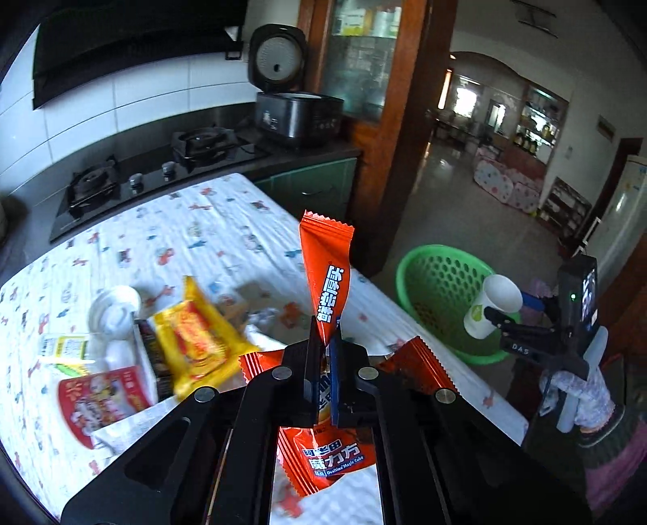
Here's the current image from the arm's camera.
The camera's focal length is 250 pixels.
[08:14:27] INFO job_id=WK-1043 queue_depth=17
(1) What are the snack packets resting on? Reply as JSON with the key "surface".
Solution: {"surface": "table with a white patterned tablecloth"}
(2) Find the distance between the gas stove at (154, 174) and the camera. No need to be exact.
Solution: Approximately 60 cm
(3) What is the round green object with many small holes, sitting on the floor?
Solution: A plastic basket
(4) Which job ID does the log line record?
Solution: The log line records the job ID WK-1043.
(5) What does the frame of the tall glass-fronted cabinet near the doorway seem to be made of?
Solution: Wood
